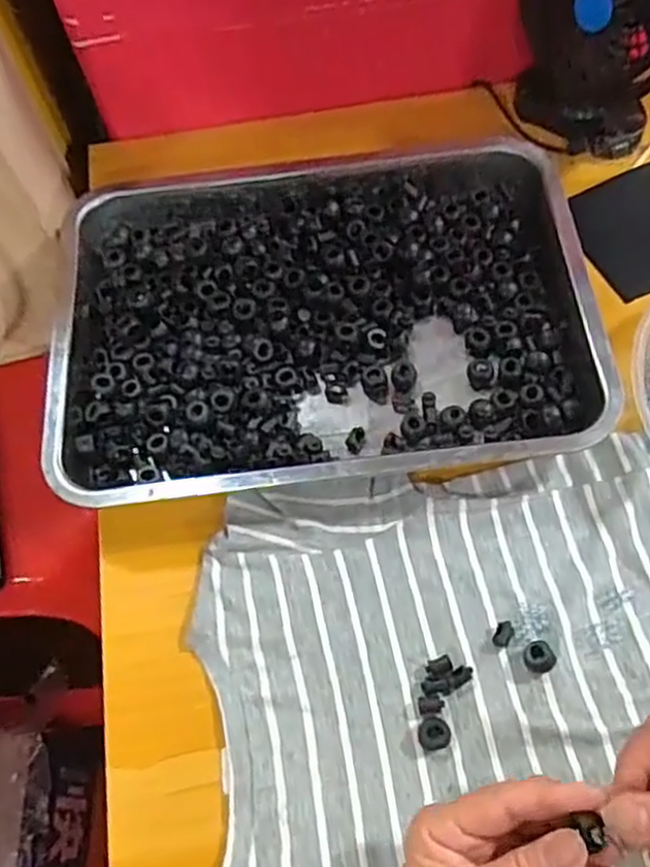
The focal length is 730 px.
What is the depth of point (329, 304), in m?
0.470
